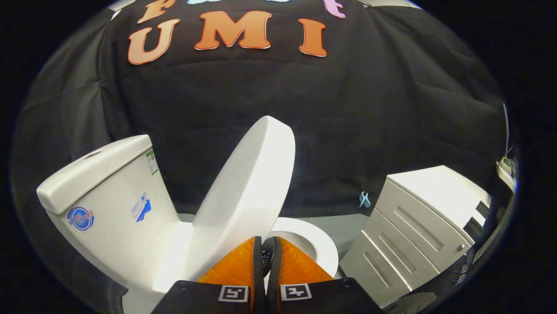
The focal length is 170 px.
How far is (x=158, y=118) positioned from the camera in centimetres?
86.0

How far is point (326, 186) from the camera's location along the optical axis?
128.8 centimetres

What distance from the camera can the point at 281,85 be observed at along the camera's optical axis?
0.920 meters

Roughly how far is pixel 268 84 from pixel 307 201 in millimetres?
1018

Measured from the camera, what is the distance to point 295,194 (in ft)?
4.159

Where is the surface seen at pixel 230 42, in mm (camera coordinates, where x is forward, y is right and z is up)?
(733, -249, 753)

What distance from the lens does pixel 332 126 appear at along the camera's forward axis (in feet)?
3.584

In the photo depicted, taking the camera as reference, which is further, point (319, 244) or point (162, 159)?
point (162, 159)

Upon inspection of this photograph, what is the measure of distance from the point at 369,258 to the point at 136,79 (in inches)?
65.70

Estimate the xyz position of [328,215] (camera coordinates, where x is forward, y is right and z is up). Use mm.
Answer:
(1408, 455, -592)

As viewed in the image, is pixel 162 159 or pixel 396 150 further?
pixel 396 150

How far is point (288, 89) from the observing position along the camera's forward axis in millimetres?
939

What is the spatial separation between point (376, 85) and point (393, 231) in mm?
1120

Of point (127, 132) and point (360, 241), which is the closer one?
point (360, 241)

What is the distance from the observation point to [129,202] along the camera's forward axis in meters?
0.259

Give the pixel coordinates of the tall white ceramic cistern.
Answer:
(113, 210)

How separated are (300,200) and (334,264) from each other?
0.940m

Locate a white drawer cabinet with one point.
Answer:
(414, 226)

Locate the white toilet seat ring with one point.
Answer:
[316,239]

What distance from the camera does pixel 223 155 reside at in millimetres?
1045
